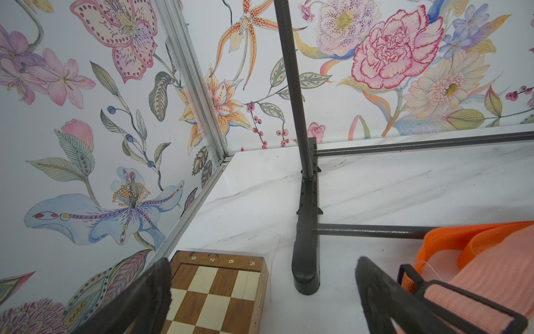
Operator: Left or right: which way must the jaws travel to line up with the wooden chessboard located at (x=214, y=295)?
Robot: left
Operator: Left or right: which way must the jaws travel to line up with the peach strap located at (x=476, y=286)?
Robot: right
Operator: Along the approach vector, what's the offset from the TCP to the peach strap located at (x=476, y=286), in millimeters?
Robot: 16 millimeters.
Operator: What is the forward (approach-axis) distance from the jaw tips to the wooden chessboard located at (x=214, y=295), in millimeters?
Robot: 48 millimeters along the approach axis.
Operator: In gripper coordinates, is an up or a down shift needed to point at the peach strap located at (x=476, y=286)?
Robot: Shift down.
